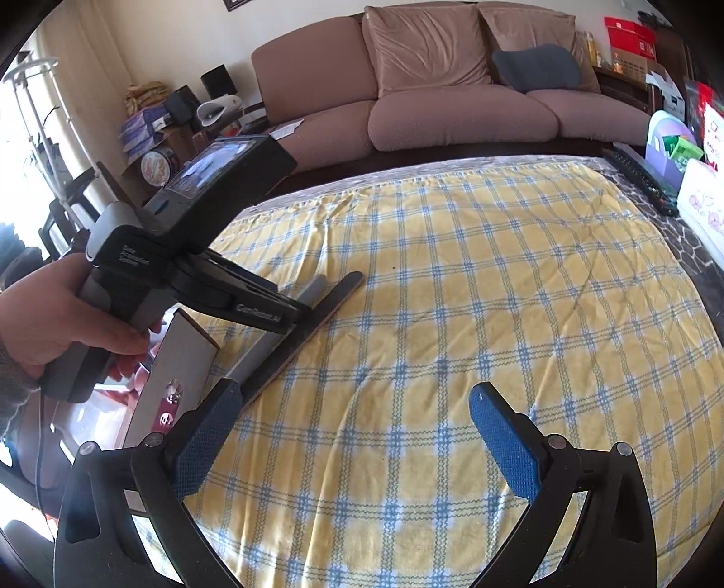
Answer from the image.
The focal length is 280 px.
Q1. How far into the scene is the surface at <513, 475>, counting from the camera (millimetres)? Number only.
A1. 64

Q2. More than 100 millimeters between the camera and the grey file near <317, 286>? Return a boolean.
A2. True

Q3. please estimate depth for the brown sofa near <430, 91>
Use millimetres. Number only.
A3. 818

Q4. Does the gap between the lens and the surface at <157, 135> exceed 2400 millimeters? Return a boolean.
A4. False

